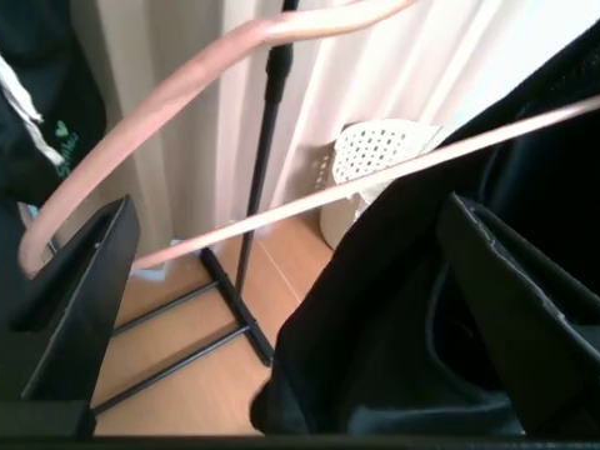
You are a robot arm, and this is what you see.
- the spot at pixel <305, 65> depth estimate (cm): 89.8
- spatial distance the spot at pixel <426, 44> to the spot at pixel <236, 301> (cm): 89.1
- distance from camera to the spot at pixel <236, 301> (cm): 118.6
